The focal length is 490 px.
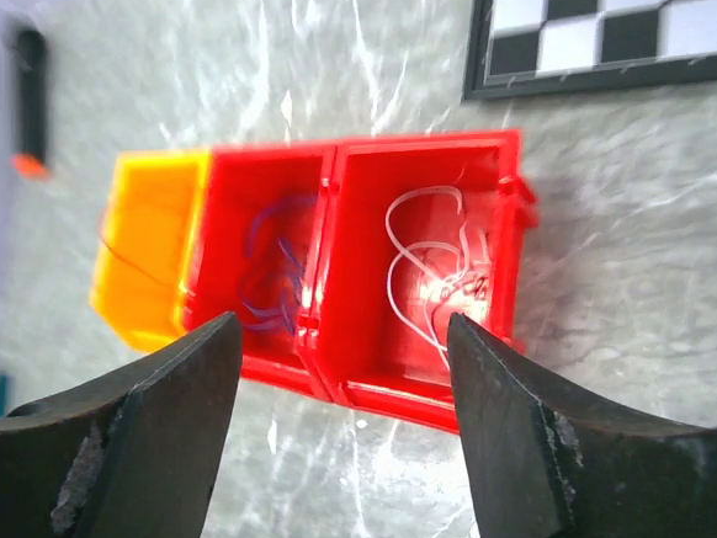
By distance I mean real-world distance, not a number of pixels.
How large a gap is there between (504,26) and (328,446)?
34.0 cm

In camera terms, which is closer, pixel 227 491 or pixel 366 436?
pixel 366 436

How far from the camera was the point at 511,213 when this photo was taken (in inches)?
10.26

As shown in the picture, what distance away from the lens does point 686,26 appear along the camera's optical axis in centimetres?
28.2

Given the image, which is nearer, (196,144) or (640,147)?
(640,147)

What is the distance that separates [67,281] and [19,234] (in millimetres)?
158

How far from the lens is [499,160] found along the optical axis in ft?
0.939

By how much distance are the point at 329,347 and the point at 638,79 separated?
0.836ft

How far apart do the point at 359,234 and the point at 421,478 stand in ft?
0.580

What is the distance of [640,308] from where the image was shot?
28.9 centimetres

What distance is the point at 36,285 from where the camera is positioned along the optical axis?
0.639 meters

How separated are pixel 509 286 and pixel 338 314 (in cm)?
11.2

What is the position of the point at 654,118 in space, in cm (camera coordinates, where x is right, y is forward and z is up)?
(18.7, 30.1, 9.5)

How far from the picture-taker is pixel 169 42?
22.65 inches

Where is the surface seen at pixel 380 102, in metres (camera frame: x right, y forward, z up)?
(0.018, 0.409, 0.141)

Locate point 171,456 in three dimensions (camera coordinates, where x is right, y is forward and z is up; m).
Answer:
(-0.037, 0.095, -0.037)

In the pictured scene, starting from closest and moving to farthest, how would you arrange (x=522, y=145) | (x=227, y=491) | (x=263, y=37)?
(x=522, y=145), (x=227, y=491), (x=263, y=37)

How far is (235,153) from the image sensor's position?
37.3 centimetres

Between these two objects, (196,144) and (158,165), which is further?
(196,144)

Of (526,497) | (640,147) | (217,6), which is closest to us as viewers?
(526,497)

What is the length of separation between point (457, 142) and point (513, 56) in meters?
0.105

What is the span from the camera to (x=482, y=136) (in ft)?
0.898

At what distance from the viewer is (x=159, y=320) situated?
484 mm
